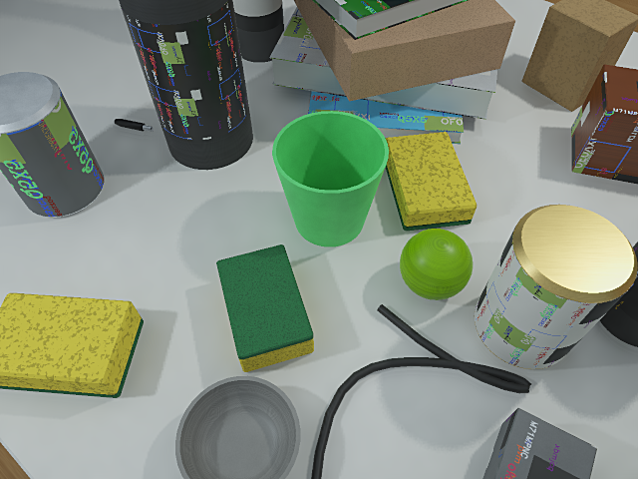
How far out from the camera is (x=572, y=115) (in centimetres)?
54.6

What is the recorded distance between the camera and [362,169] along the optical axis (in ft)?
1.449

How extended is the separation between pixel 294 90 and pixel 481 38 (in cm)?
20.8

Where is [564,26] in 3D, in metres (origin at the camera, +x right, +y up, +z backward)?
(0.246, 0.213, -0.506)

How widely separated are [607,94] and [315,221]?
0.284 meters

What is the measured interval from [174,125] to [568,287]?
0.350 m

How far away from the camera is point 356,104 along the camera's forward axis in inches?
21.07

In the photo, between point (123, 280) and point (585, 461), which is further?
point (123, 280)

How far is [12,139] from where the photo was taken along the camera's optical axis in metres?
0.388

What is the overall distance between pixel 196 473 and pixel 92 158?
295 mm

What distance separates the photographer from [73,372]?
0.347m

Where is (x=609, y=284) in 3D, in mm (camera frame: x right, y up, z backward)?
(169, -26, -295)

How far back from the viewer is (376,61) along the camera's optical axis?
1.499 feet

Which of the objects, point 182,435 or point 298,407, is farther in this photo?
point 298,407

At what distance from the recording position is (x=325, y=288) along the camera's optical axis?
0.422 meters

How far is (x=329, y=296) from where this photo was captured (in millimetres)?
417

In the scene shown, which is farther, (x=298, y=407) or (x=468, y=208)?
(x=468, y=208)
